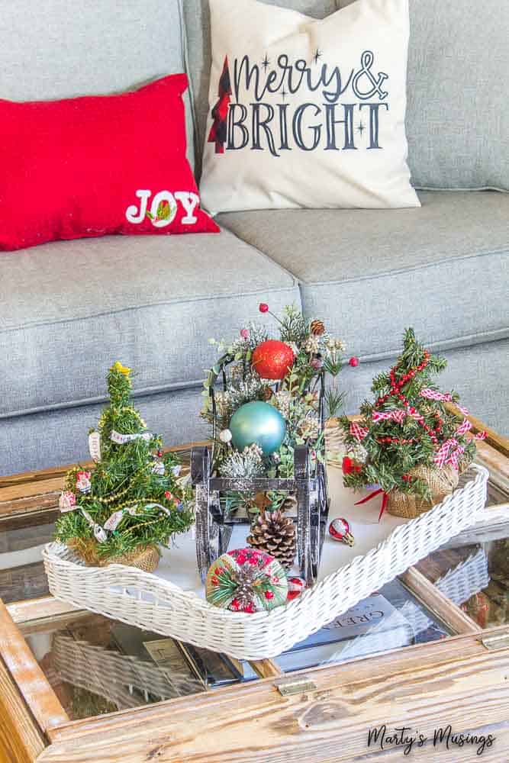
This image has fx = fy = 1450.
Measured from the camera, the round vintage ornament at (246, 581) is 6 feet away.
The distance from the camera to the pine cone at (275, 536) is 6 feet.
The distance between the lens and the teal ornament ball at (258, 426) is 6 feet.
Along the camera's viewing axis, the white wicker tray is 6 feet out.
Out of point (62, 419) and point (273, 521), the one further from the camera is point (62, 419).
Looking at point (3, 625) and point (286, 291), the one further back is point (286, 291).
